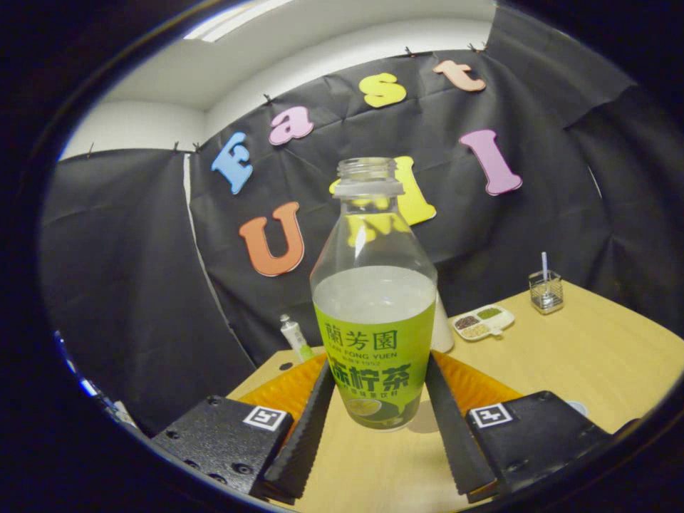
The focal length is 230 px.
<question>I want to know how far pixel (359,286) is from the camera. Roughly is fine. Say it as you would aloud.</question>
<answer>Nine centimetres</answer>
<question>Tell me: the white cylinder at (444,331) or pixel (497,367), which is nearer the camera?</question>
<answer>Pixel (497,367)</answer>
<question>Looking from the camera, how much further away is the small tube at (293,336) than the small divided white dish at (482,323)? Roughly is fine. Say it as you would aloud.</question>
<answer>Fourteen centimetres</answer>
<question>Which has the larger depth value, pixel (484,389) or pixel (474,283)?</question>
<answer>Pixel (474,283)</answer>
